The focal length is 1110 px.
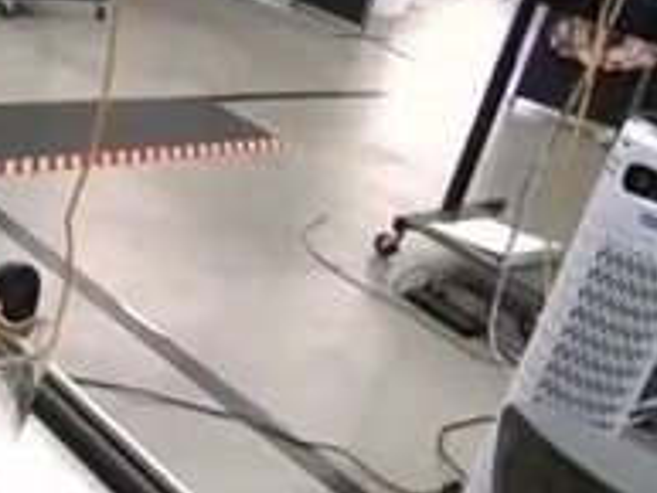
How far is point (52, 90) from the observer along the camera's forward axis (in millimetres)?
4464

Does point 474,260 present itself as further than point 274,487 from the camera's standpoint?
Yes

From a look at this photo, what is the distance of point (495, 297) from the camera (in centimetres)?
349.3

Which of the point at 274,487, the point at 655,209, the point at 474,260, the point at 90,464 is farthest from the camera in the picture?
the point at 474,260

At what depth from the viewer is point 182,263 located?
3287mm

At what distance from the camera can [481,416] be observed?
2954 mm

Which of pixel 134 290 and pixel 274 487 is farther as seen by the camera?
pixel 134 290

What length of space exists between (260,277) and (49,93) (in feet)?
5.137

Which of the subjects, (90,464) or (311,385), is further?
(311,385)

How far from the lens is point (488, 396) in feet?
10.080

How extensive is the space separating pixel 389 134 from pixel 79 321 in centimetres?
264.1

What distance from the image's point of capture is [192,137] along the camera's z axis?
14.367 ft

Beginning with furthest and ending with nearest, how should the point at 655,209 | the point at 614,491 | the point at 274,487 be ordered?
the point at 274,487 > the point at 655,209 > the point at 614,491

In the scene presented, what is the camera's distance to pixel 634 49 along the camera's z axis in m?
3.603

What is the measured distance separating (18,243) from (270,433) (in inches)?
40.27

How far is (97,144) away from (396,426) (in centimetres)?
176.9

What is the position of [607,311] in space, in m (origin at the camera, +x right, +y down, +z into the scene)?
(0.382, 0.093, 1.663)

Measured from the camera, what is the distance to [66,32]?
5299 millimetres

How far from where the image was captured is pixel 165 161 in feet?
13.296

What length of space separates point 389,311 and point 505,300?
1.248 ft

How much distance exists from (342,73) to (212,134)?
151.1 centimetres

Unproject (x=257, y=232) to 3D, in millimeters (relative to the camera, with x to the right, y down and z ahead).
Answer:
(-249, -44, 3681)

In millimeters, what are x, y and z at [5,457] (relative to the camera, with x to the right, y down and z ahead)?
(-189, 124, 619)
